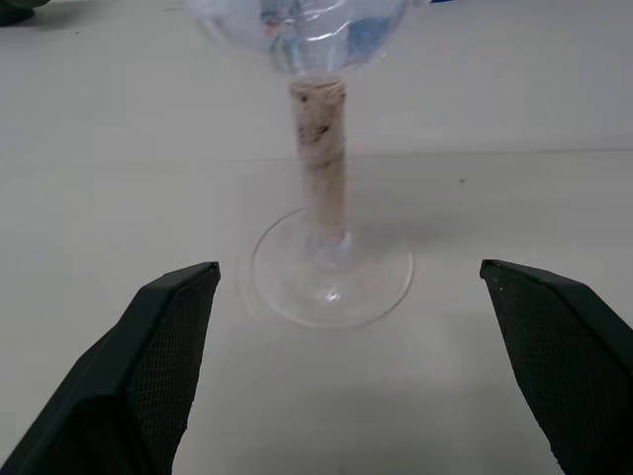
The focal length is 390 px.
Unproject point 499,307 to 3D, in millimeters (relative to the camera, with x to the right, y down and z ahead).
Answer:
(45, 17, 95)

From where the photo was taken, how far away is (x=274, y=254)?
0.615ft

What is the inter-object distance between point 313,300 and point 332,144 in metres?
0.07

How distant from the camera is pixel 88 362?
6.1 cm

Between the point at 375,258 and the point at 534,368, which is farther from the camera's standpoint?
the point at 375,258

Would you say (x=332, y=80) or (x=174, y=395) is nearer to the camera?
(x=174, y=395)

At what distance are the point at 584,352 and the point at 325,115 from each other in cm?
8.1

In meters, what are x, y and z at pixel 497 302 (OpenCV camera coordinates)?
(0.045, 0.016, 0.096)

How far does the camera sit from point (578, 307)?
70mm

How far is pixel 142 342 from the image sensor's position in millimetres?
63

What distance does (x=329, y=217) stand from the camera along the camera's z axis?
0.504 feet

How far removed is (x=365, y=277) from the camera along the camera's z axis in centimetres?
17.4

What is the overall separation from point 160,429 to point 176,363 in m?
0.01

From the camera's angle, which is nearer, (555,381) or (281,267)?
(555,381)

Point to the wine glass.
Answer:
(322,198)

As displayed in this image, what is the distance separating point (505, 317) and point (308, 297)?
0.09 meters

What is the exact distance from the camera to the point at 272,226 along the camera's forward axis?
0.20m

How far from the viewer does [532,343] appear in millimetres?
81
